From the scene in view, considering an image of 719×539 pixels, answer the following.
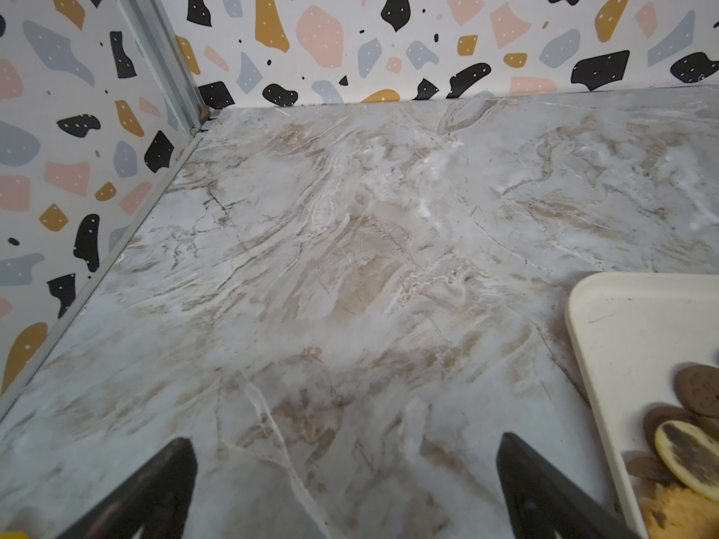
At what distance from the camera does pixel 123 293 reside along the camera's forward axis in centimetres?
22.9

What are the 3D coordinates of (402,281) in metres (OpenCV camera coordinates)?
(0.030, 0.009, 0.215)

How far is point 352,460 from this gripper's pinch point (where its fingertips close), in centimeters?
6.9

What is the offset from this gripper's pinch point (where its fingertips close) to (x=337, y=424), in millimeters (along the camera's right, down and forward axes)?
(-9, 25, 68)

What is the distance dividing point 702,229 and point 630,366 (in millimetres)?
136

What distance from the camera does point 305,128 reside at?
1.182ft

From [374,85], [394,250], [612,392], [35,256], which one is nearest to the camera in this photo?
[612,392]

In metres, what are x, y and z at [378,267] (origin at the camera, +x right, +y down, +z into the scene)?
(0.013, 0.000, 0.225)

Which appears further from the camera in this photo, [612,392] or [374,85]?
[374,85]

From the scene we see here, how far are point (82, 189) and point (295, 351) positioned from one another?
0.295 metres

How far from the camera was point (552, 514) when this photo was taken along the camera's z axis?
0.222ft

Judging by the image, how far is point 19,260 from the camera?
24.8 centimetres

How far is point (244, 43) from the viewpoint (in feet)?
1.260

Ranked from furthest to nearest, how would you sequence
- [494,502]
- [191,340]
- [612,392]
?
[191,340]
[612,392]
[494,502]

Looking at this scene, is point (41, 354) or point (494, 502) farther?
point (41, 354)

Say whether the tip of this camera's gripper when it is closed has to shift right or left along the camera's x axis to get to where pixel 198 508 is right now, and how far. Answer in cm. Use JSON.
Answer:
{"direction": "left", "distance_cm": 7.6}

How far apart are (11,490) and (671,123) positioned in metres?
0.567

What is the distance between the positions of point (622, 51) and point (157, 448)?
563 mm

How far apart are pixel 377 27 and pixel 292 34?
103 millimetres

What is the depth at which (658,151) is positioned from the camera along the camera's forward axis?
0.930 feet

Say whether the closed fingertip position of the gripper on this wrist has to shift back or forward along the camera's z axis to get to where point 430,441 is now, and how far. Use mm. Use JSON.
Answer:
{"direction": "forward", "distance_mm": 60}

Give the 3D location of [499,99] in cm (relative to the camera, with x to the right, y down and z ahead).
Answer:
(16.1, -18.5, 36.5)

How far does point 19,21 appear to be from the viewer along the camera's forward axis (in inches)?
9.82

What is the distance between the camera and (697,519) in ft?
0.395

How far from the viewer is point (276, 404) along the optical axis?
17.0 cm

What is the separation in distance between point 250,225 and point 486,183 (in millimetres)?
211
